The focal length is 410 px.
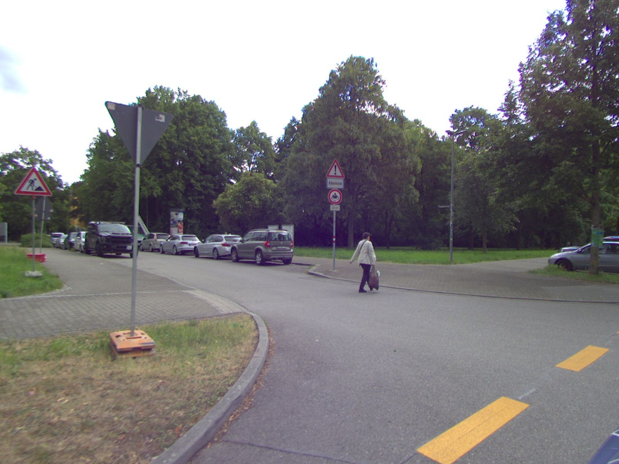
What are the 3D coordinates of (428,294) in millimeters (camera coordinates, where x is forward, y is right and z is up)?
(10849, 3132, -1587)

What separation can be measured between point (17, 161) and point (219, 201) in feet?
89.9

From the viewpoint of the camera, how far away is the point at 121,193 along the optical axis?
44.3 metres

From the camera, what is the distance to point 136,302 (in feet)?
25.6

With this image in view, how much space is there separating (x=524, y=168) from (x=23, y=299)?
53.6 ft

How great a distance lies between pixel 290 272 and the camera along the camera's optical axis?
626 inches

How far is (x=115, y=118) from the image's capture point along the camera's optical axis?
196 inches

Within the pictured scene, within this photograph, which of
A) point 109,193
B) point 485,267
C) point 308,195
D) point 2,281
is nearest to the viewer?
point 2,281

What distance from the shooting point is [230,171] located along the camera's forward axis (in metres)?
50.6

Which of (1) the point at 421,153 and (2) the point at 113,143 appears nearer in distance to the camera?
(1) the point at 421,153

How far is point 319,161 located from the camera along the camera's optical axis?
31077mm

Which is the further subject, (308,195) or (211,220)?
(211,220)

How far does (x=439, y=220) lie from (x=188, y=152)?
31433 millimetres

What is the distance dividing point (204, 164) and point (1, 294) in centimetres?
4306

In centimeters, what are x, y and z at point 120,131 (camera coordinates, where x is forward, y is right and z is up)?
(503, -236, 121)

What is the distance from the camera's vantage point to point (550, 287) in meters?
12.7

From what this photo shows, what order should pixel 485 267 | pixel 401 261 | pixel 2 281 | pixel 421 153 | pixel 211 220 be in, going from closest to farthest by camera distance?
pixel 2 281 → pixel 485 267 → pixel 401 261 → pixel 421 153 → pixel 211 220

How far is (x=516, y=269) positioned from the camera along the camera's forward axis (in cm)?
1705

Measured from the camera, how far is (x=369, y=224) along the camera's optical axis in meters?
50.5

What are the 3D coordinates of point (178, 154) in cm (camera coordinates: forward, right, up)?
(4527, -1474, 839)

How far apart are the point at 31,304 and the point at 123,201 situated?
146ft

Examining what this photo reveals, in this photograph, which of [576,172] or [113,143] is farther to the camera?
[113,143]

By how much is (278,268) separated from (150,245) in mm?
19928
